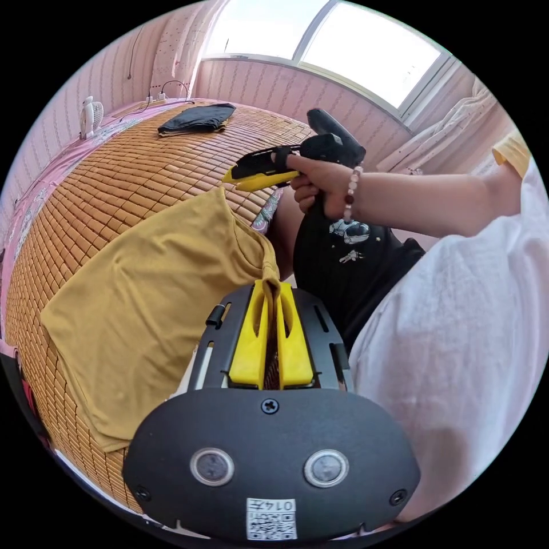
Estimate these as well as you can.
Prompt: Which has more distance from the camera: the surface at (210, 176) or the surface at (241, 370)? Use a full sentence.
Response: Of the surface at (241, 370) and the surface at (210, 176), the camera is farther from the surface at (210, 176).

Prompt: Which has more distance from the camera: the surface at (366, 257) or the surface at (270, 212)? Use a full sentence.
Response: Of the surface at (270, 212) and the surface at (366, 257), the camera is farther from the surface at (270, 212).

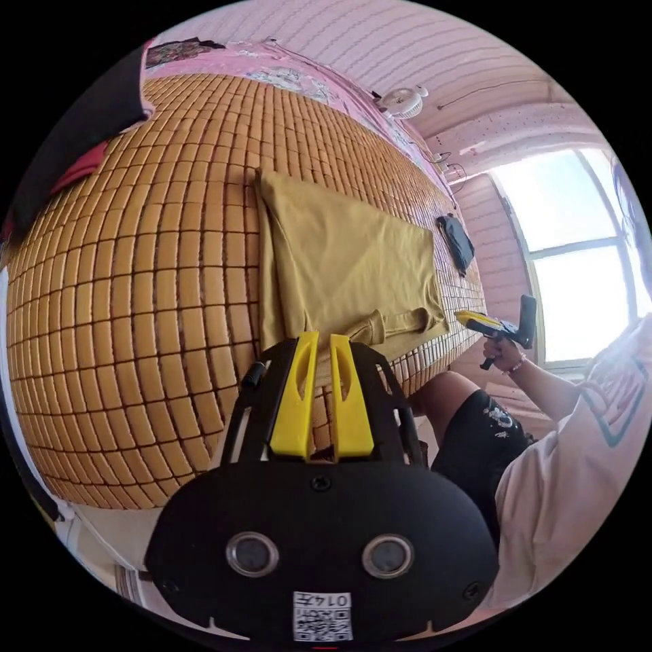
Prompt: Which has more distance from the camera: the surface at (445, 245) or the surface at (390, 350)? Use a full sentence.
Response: Of the surface at (390, 350) and the surface at (445, 245), the camera is farther from the surface at (445, 245).

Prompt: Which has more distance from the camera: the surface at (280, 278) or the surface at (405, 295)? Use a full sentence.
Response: Of the surface at (405, 295) and the surface at (280, 278), the camera is farther from the surface at (405, 295).

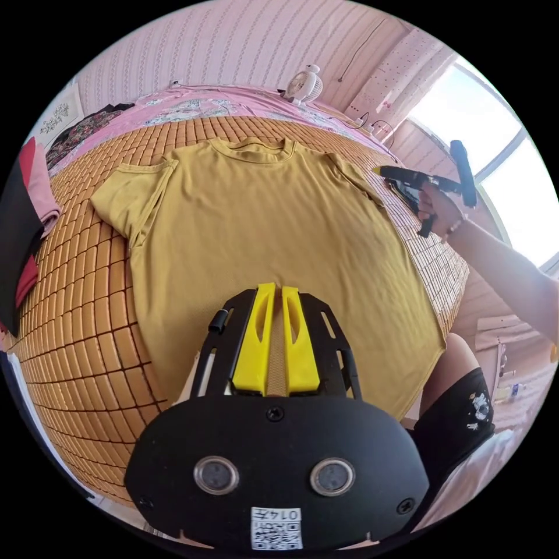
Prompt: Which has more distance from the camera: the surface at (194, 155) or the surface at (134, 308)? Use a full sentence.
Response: Of the surface at (134, 308) and the surface at (194, 155), the camera is farther from the surface at (194, 155).

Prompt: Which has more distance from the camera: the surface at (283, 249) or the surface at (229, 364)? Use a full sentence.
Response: Of the surface at (229, 364) and the surface at (283, 249), the camera is farther from the surface at (283, 249).

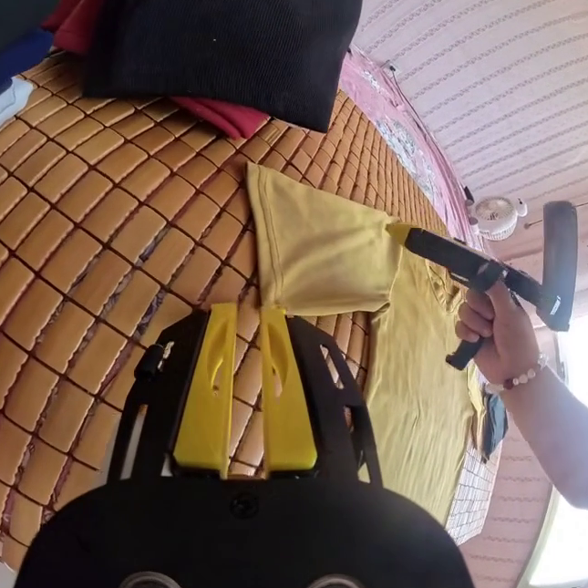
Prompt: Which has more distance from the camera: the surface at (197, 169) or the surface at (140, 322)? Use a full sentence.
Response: Of the surface at (140, 322) and the surface at (197, 169), the camera is farther from the surface at (197, 169).

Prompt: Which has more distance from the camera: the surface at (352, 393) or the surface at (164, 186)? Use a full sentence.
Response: Of the surface at (164, 186) and the surface at (352, 393), the camera is farther from the surface at (164, 186).

